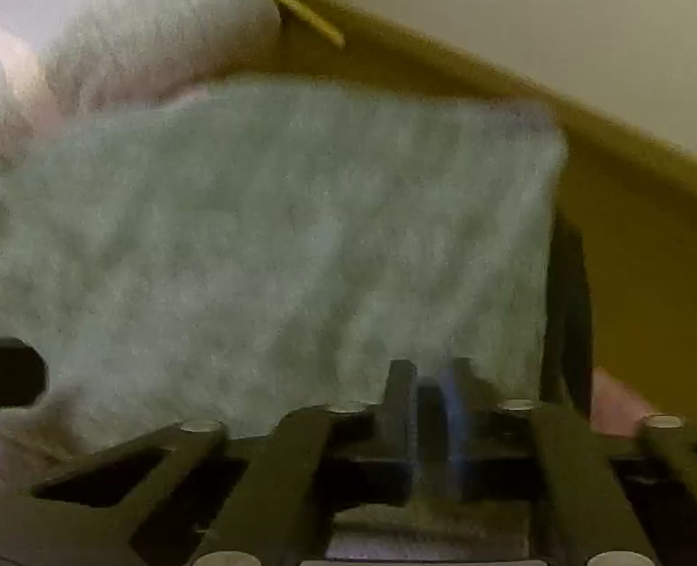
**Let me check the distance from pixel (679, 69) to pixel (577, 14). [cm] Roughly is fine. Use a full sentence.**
As the crow flies, pixel (679, 69) to pixel (577, 14) is 25 cm.

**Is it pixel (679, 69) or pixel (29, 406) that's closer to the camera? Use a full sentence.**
Looking at pixel (679, 69) and pixel (29, 406), what sits nearer the lens is pixel (29, 406).

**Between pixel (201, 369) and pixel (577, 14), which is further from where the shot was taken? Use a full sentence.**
Comparing pixel (201, 369) and pixel (577, 14), the more distant object is pixel (577, 14).

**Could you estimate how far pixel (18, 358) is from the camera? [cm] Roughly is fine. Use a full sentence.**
Pixel (18, 358) appears at a camera distance of 21 cm.

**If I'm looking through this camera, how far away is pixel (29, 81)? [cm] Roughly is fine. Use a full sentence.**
In this image, the depth of pixel (29, 81) is roughly 62 cm.

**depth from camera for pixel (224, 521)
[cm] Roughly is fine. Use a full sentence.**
The distance from the camera to pixel (224, 521) is 7 cm.

